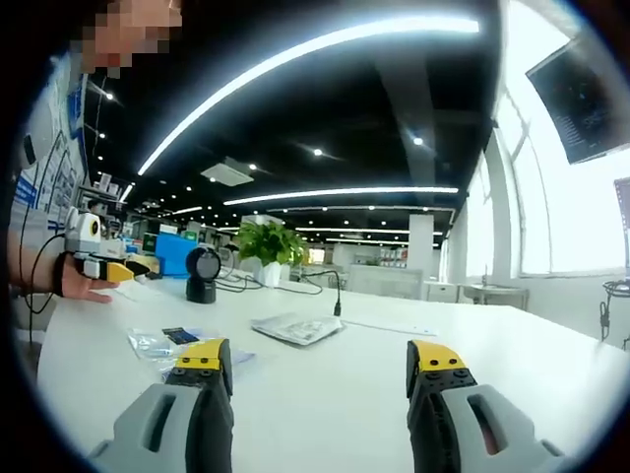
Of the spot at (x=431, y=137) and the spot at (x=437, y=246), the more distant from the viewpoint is the spot at (x=437, y=246).
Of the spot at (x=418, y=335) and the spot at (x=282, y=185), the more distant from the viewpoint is the spot at (x=282, y=185).
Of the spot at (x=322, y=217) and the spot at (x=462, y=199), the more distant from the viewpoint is the spot at (x=322, y=217).
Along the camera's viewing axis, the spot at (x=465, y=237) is 372 cm out.
